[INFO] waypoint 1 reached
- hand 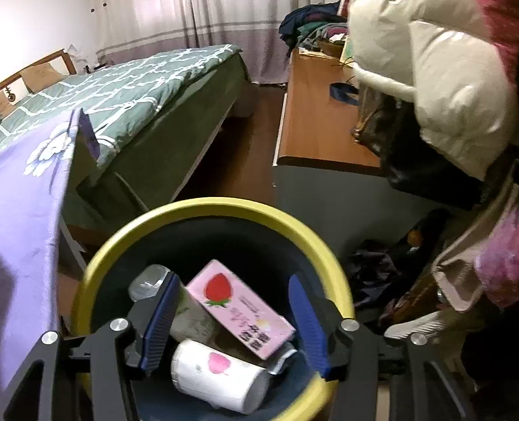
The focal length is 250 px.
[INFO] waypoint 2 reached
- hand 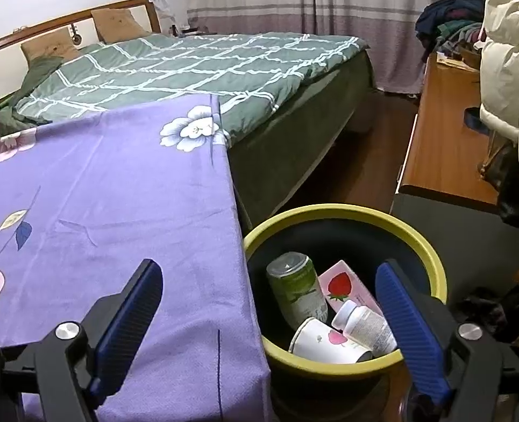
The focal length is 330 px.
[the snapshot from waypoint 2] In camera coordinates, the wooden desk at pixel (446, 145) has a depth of 77.5 cm.
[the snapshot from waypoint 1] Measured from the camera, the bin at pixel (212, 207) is 24.5 cm away.
